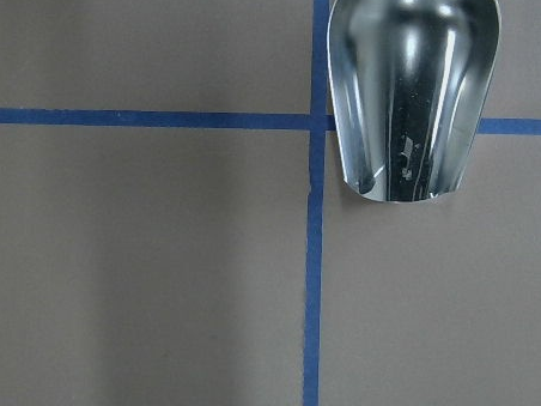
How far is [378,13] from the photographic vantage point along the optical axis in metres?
0.307

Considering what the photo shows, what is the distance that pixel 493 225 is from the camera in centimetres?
34.4

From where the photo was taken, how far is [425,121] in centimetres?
31.7

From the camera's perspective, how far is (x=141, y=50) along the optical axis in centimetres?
35.2

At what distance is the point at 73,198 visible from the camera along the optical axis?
36.1cm

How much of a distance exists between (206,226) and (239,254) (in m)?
0.028

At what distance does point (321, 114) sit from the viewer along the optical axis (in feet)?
1.140

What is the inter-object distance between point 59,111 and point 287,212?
0.159 metres

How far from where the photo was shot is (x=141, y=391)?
14.40 inches

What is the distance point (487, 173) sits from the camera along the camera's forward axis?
34.2cm

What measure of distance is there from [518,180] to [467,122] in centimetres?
5.9

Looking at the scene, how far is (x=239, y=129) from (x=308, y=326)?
0.132 metres

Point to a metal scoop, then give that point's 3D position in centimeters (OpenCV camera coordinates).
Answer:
(414,88), at (8.4, -6.7, 31.3)

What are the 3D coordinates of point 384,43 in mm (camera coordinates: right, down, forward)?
(66, -92, 311)

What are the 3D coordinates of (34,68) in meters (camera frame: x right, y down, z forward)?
(-0.150, -0.085, 0.357)
